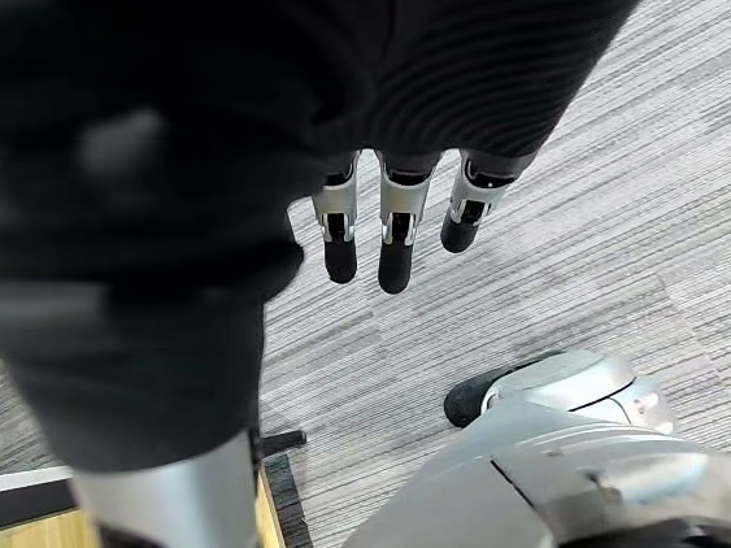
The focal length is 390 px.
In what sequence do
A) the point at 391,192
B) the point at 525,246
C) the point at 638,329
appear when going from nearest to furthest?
the point at 391,192, the point at 638,329, the point at 525,246

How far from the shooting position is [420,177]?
0.462 feet

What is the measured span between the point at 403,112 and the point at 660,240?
1.893ft

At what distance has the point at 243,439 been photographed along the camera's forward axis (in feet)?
0.194

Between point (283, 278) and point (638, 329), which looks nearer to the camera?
point (283, 278)

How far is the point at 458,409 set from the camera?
1.749 feet

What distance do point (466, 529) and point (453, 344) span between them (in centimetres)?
52.6

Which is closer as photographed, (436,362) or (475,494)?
(475,494)

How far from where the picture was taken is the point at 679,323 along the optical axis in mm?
479

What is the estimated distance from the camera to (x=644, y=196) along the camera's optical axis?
0.524 m

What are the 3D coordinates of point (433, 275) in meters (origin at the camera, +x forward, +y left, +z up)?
(0.603, -0.103, -0.004)

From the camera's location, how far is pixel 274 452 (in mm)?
558

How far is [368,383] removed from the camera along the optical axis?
0.603 m

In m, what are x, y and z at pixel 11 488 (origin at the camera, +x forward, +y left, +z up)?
(0.298, 0.279, -0.169)

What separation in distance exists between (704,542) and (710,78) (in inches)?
27.14

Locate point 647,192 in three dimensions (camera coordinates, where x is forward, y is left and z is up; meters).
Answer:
(0.525, -0.372, 0.106)

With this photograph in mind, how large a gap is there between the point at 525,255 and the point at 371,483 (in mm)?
403

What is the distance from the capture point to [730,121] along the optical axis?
0.509 meters

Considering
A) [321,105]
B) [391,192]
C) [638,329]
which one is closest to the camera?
[321,105]

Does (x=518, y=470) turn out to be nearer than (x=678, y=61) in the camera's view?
Yes

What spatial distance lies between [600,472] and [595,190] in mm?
577

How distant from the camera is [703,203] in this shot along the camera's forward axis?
50.0 cm

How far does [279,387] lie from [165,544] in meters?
0.638
